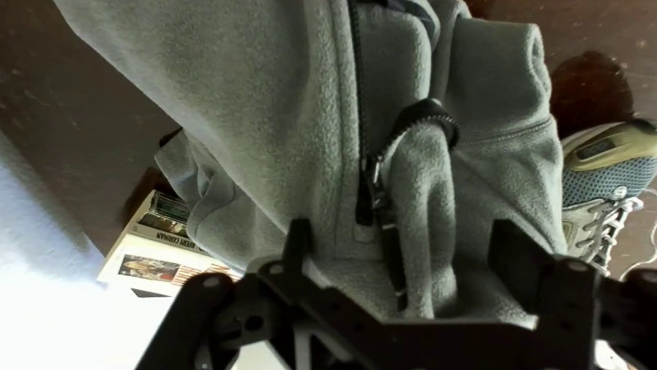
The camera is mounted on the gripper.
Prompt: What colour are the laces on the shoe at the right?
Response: White.

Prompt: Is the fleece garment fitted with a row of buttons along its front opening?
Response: No, it has a zipper.

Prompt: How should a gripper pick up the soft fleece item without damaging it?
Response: Pinch a fabric fold gently, avoiding the zipper.

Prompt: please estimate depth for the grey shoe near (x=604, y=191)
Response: 326 millimeters, roughly.

